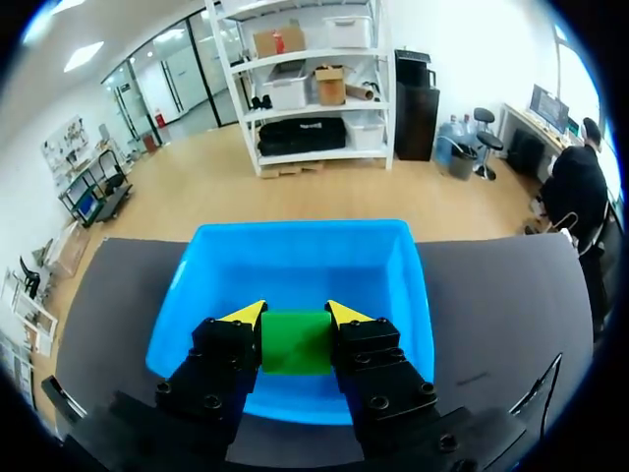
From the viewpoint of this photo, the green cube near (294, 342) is 0.089 m away.
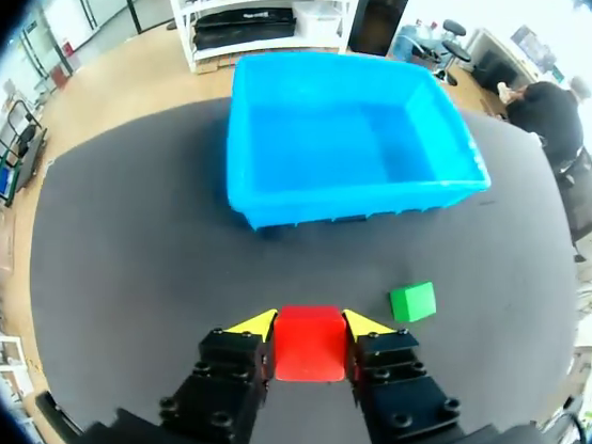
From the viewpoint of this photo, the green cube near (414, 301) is 0.159 m away.
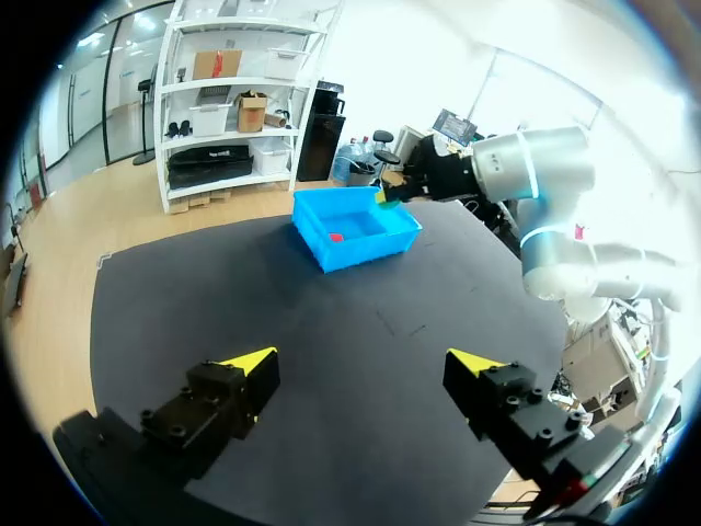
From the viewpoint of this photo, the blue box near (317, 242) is 0.395 m away.
